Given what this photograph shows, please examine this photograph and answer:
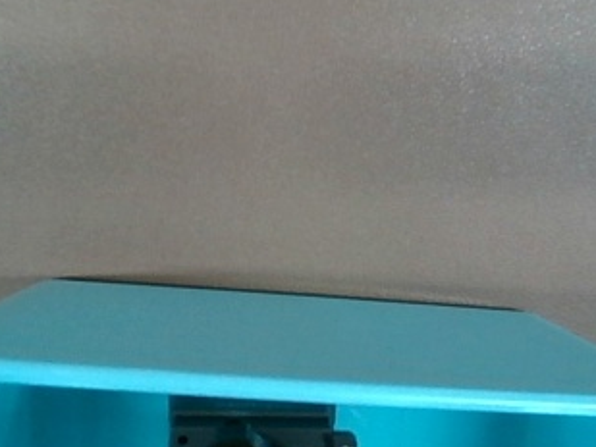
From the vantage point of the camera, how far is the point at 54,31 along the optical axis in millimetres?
167

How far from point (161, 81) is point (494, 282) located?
93 mm

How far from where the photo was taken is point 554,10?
0.565ft

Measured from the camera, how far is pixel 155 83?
17.1 centimetres

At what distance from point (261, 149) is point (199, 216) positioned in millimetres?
22

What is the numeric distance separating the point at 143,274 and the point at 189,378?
0.230ft

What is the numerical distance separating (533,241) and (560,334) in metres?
0.03

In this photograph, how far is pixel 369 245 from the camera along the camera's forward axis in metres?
0.18

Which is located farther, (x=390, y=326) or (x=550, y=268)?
(x=550, y=268)

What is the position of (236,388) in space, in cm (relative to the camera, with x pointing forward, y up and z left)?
(11.3, -2.5, 0.9)

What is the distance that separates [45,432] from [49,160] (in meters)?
0.07

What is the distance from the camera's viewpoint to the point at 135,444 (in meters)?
0.19

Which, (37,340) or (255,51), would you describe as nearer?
(37,340)

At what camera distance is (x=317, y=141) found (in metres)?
0.17

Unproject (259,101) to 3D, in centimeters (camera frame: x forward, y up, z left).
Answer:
(17.2, 2.8, 0.9)

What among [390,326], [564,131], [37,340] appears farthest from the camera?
[564,131]

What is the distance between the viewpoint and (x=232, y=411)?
5.76 inches

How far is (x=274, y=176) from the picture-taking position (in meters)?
0.18

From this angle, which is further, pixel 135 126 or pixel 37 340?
pixel 135 126

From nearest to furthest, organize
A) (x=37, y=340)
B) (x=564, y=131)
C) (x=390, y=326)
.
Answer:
(x=37, y=340) < (x=390, y=326) < (x=564, y=131)

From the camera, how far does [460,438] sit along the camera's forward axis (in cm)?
18.9

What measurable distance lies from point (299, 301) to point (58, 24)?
0.08 meters

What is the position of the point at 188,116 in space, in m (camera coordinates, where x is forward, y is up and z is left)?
(0.172, 0.024, 0.025)
